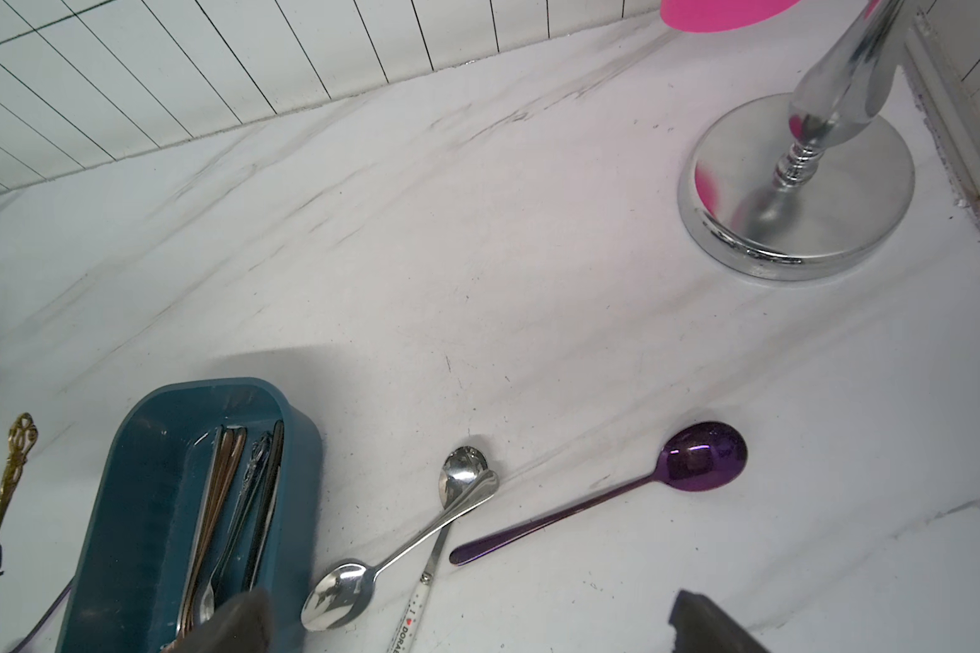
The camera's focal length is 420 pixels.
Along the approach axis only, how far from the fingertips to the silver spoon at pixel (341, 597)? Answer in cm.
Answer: Approx. 13.8 cm.
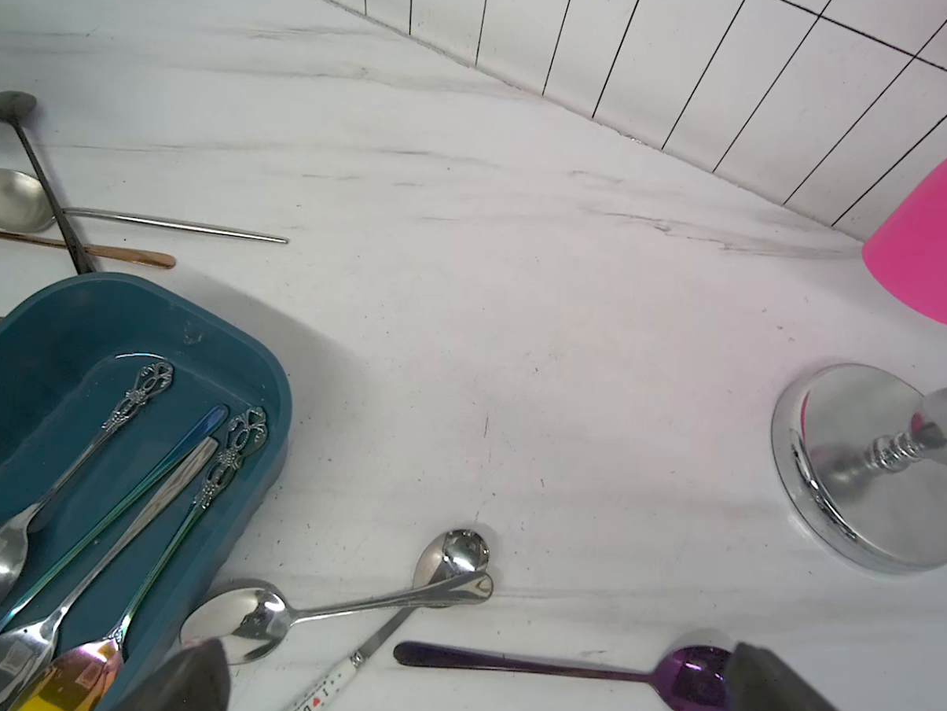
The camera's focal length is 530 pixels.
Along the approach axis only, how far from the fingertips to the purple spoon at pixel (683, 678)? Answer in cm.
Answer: Approx. 13.8 cm.
